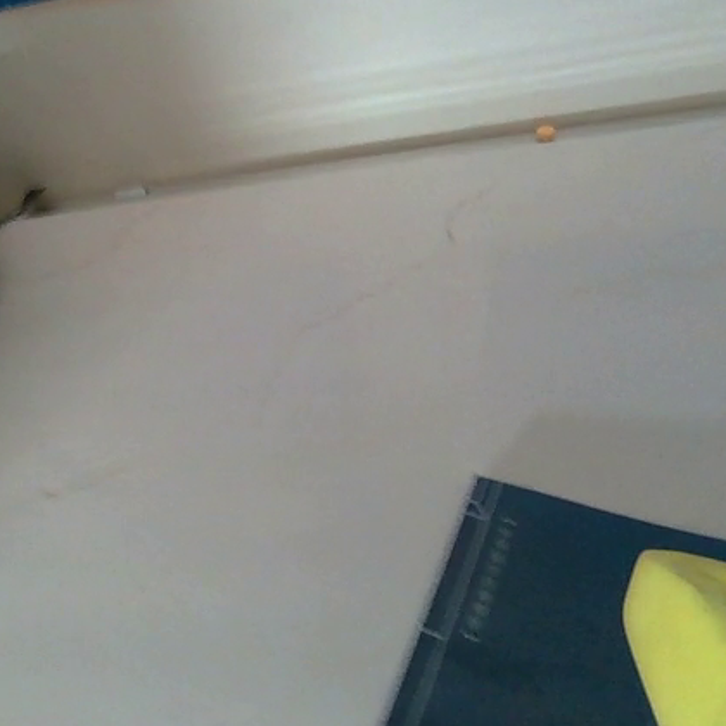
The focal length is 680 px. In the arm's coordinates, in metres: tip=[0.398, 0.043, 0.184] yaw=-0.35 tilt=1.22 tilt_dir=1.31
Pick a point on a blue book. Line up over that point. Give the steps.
Blue book: pixel (597, 636)
Spot straight below the gripper: below the picture
Gap right in the picture ≈ 0.071 m
Gap up in the picture ≈ 0.043 m
Picture right, in the arm's axes = (cos(yaw), sin(yaw)) = (cos(-0.35), sin(-0.35)) = (0.939, -0.343)
Picture up, in the arm's axes = (-sin(yaw), cos(yaw)) = (0.343, 0.939)
Move = gap right × picture right + gap up × picture up = 0.071 × (0.939, -0.343) + 0.043 × (0.343, 0.939) = (0.081, 0.016) m
Goal = tip + move = (0.398, 0.043) + (0.081, 0.016) = (0.479, 0.059) m
Distance to move = √(0.081² + 0.016²) = 0.083 m
Lined up before the move (within 0.02 m)? 0.083 ≥ 0.02, so no
